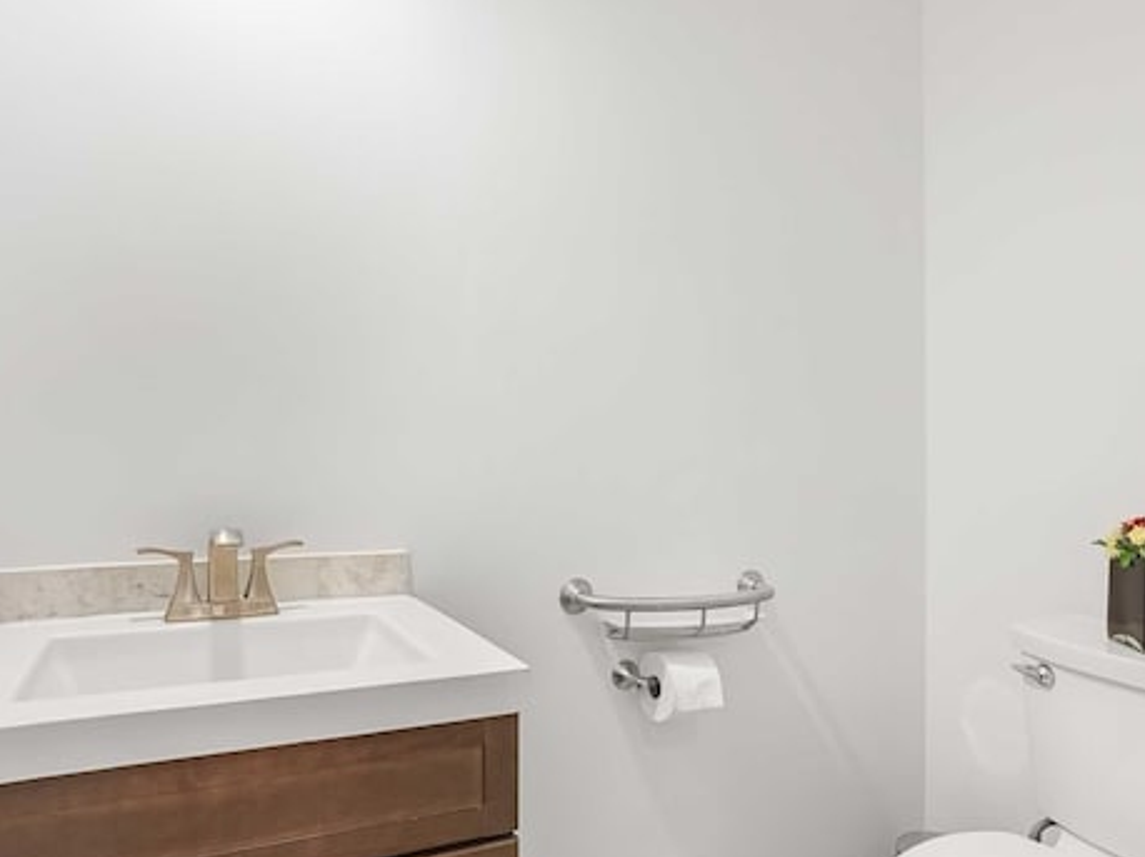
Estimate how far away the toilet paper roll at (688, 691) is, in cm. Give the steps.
Edge pixels: (644, 697), (724, 697)
Real size ≈ 15.8 cm
Size in the image = 724 - 644 = 80 px
Focal length ≈ 820 px
Depth = focal length · real size / size in the image = 820 · 15.8 / 80 = 161.9 cm
